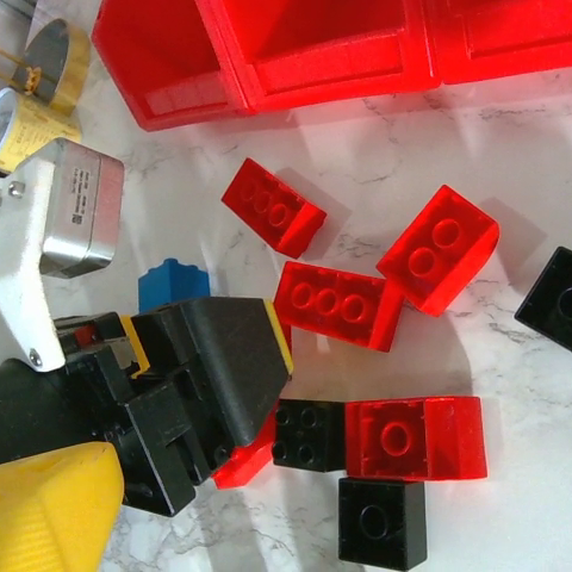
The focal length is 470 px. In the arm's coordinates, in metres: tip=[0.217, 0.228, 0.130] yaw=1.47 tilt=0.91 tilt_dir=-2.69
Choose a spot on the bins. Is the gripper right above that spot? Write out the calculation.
Bins: at (325, 60)
Going straight down, the gripper lands at: (516, 455)
Error right in the picture ≈ -0.061 m
Error up in the picture ≈ 0.188 m
Picture right, in the arm's axes = (cos(yaw), sin(yaw)) = (cos(1.47), sin(1.47)) = (0.101, 0.995)
Picture up, in the arm's axes = (-sin(yaw), cos(yaw)) = (-0.995, 0.101)
Move = error right × picture right + error up × picture up = -0.061 × (0.101, 0.995) + 0.188 × (-0.995, 0.101) = (-0.193, -0.042) m
Goal = tip + move = (0.217, 0.228) + (-0.193, -0.042) = (0.024, 0.186) m
Distance to move = √((-0.193)² + (-0.042)²) = 0.198 m
Lined up (within 0.02 m)? 0.198 ≥ 0.02, so no
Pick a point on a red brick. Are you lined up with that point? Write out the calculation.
Red brick: at (416, 437)
Going straight down, the gripper lands at: (516, 455)
Error right in the picture ≈ -0.033 m
Error up in the picture ≈ 0.007 m
Picture right, in the arm's axes = (cos(yaw), sin(yaw)) = (cos(1.47), sin(1.47)) = (0.101, 0.995)
Picture up, in the arm's axes = (-sin(yaw), cos(yaw)) = (-0.995, 0.101)
Move = error right × picture right + error up × picture up = -0.033 × (0.101, 0.995) + 0.007 × (-0.995, 0.101) = (-0.010, -0.032) m
Goal = tip + move = (0.217, 0.228) + (-0.010, -0.032) = (0.207, 0.196) m
Distance to move = √((-0.010)² + (-0.032)²) = 0.034 m
Lined up (within 0.02 m)? 0.034 ≥ 0.02, so no
